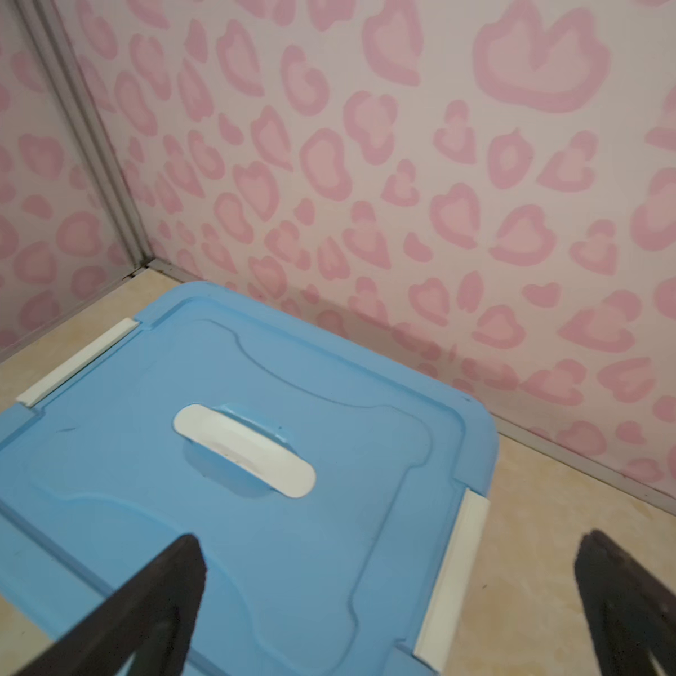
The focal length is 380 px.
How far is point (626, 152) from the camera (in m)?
0.300
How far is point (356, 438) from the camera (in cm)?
27.8
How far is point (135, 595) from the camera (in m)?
0.073
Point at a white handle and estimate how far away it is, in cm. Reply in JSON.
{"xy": [209, 428], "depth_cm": 27.3}
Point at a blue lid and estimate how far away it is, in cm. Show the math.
Pixel: (74, 487)
Edges: (2, 414), (438, 568)
Span in the image = sqrt((438 - 2)**2 + (568 - 414)**2) = 462 px
True span ~ 31.6 cm
Distance from the camera = focal length * true span / span in the image = 380 * 31.6 / 462 = 26.0 cm
